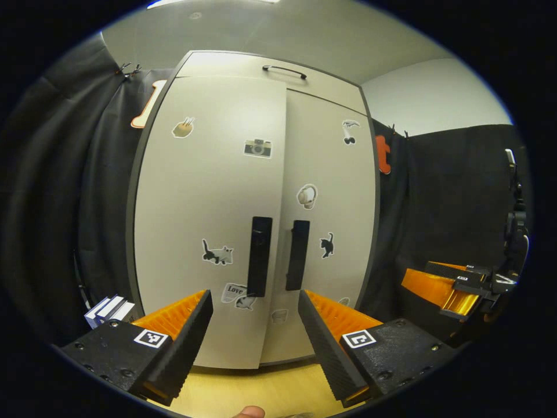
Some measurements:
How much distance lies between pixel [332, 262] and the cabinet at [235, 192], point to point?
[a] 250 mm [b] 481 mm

a

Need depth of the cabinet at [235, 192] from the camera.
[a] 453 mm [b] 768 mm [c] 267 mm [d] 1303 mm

c

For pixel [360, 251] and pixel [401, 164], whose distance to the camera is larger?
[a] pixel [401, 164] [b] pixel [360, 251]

a

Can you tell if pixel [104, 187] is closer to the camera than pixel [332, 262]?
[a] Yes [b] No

b

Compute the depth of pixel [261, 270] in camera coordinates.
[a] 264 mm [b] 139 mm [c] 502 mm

a

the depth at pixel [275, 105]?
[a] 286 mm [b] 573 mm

a

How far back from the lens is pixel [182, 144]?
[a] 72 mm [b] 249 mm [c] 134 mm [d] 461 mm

b

